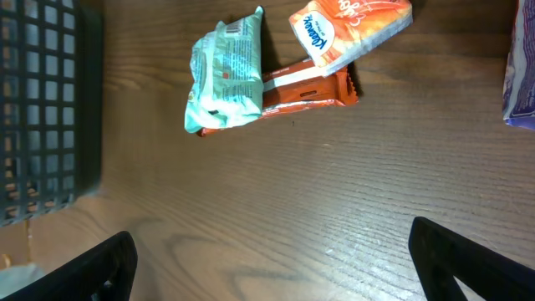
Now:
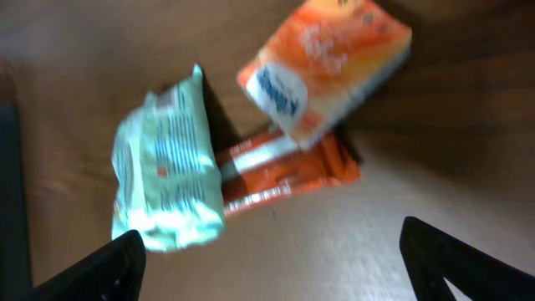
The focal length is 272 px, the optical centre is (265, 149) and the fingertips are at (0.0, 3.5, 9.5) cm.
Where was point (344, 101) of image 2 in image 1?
[357, 46]
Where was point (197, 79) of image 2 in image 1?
[258, 16]
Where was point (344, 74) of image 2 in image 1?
[361, 27]
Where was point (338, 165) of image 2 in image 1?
[344, 93]
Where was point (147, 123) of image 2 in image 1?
[219, 40]
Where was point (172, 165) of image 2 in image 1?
[232, 72]
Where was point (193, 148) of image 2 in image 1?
[248, 64]
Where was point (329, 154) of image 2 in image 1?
[340, 83]
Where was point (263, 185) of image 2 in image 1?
[291, 98]
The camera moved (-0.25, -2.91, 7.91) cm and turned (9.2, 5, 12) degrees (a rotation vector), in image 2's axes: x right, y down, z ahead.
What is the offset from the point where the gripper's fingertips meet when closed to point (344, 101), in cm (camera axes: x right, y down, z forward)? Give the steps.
Match in image 1: (357, 46)
Lens distortion: small
Corrected for the turn = (357, 46) rotated by (-9.2, -5, -12) degrees = (310, 82)
Shift in x = 310 - 344 = -34 px
Pixels from centre = 310 - 265 = 45 px
Depth = (focal length * move right - pixels from centre * move ahead) / shift = (272 * (-0.25) - 45 * 7.91) / (-34) = (-68 - 355.95) / (-34) = -423.95 / (-34) = 12.5 cm
Right of the camera = (x - centre x) * depth / focal length = (344 - 265) * 12.5 / 272 = 3.6 cm
Down from the camera = (y - centre y) * depth / focal length = (101 - 149) * 12.5 / 272 = -2.2 cm
Offset = (right, down, depth) - fingertips = (3.6, -2.2, 12.5) - (0.0, 3.5, 9.5) = (3.6, -5.7, 3.0) cm
Between the fingers? no
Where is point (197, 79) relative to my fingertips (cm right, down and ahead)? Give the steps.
Match in image 1: (258, 16)
Lens distortion: small
Corrected for the turn = (258, 16) rotated by (-9.2, -5, -12) degrees = (214, 72)
Shift in x = 214 - 197 = 17 px
Pixels from centre = 214 - 265 = -51 px
Depth = (focal length * move right - pixels from centre * move ahead) / shift = (272 * (-0.25) - (-51) * 7.91) / 17 = (-68 - (-403.41)) / 17 = 335.41 / 17 = 19.7 cm
Right of the camera = (x - centre x) * depth / focal length = (197 - 265) * 19.7 / 272 = -4.9 cm
Down from the camera = (y - centre y) * depth / focal length = (79 - 149) * 19.7 / 272 = -5.1 cm
Offset = (right, down, depth) - fingertips = (-4.9, -5.1, 19.7) - (0.0, 3.5, 9.5) = (-4.9, -8.6, 10.2) cm
Between the fingers? no
